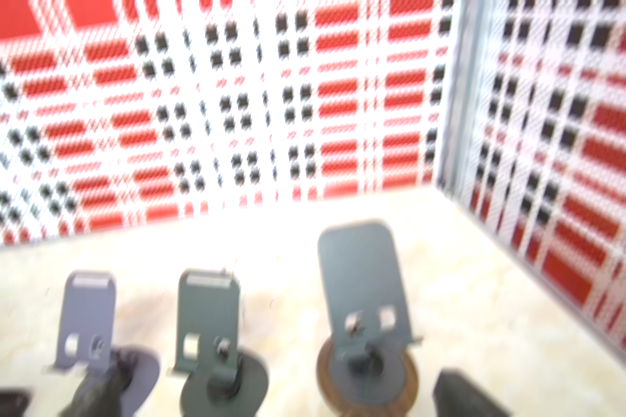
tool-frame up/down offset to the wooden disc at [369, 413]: 7.0 in down
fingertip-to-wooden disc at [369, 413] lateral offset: 3.1 in to the right
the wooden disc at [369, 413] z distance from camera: 10.9 in
